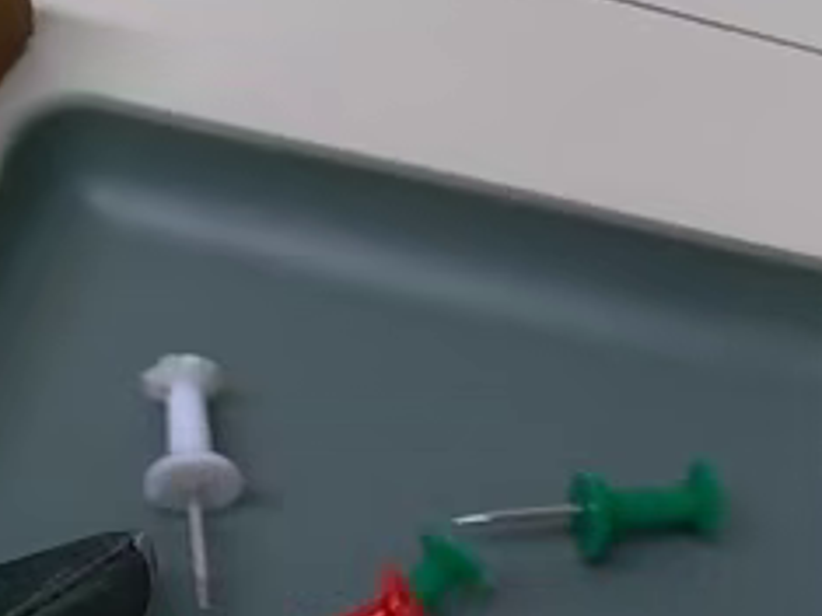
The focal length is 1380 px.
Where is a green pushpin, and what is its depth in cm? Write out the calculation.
Pixel: (596, 512)
Endpoints: (474, 528), (721, 505)
Span in pixels = sqrt((721 - 474)^2 + (528 - 505)^2) = 248 px
Actual span: about 2.6 cm
Distance from the camera = focal length * actual span / span in pixels = 1380 * 2.6 / 248 = 14.5 cm
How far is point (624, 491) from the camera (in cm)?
14.1
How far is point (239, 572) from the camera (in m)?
0.127
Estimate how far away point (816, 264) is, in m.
0.158
